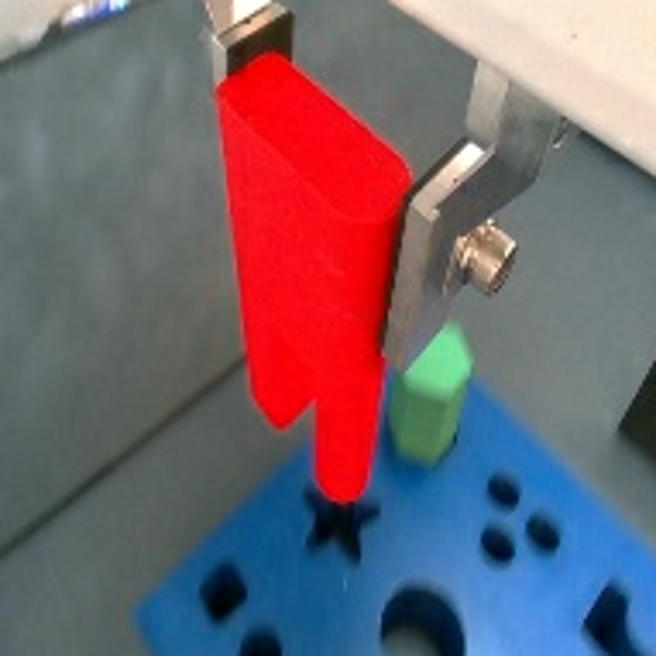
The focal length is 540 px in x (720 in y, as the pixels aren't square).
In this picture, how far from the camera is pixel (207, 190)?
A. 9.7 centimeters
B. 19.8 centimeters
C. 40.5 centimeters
C. 40.5 centimeters

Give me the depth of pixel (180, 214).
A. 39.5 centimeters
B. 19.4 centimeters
A. 39.5 centimeters

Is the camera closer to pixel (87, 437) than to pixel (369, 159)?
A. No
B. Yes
A. No

